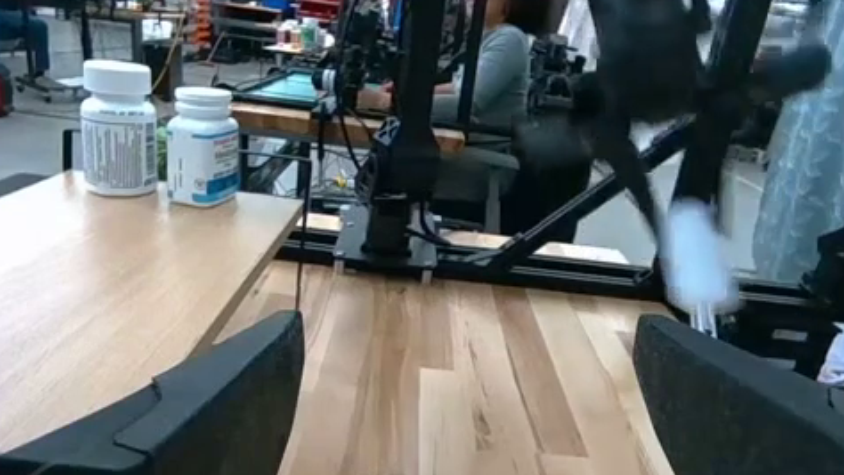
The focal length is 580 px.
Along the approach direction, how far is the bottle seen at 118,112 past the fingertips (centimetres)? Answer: 30.1 centimetres.
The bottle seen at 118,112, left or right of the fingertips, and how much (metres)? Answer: Left: 0.224 metres.
